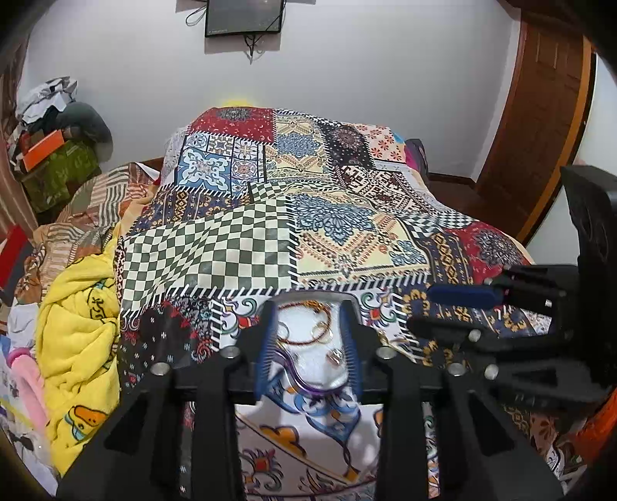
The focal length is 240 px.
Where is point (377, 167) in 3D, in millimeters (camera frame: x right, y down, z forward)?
(199, -235, 643)

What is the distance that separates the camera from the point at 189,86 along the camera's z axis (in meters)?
0.984

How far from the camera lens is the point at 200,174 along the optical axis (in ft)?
1.462

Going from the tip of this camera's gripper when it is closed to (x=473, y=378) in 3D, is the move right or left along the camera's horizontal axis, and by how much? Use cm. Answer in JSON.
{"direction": "right", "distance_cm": 5.7}

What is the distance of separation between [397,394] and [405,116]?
1.766 m

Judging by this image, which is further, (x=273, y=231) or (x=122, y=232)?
(x=122, y=232)

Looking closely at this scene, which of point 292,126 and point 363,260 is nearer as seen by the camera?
point 363,260

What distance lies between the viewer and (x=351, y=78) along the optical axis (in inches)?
45.13

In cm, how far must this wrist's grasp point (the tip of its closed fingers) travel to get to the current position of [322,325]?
8.8

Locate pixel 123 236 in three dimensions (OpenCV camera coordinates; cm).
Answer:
(-36.8, -2.4, 36.2)

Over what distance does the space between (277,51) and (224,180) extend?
1049mm

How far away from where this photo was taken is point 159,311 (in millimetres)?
207

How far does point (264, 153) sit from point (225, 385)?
0.596 metres

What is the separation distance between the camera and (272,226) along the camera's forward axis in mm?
281

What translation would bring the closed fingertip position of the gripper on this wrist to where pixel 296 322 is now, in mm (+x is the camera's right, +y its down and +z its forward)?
(-12, 33, 79)

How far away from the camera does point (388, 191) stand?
58.6 cm

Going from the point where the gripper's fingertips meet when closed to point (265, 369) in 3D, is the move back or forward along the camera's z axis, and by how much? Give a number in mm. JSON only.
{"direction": "back", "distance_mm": 55}

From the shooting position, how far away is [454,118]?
1406mm

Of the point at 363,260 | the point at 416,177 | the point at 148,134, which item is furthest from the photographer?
the point at 148,134

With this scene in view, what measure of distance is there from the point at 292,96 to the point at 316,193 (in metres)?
1.123

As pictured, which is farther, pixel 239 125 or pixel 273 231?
pixel 239 125

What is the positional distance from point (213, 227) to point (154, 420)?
0.265 meters

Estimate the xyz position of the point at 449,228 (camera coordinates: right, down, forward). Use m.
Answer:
(0.268, -0.038, 0.397)

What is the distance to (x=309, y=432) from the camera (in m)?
0.147

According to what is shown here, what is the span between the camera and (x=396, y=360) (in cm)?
7.5

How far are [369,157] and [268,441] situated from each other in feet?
2.296

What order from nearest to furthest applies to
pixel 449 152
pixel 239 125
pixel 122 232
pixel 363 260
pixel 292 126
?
pixel 363 260 < pixel 122 232 < pixel 239 125 < pixel 292 126 < pixel 449 152
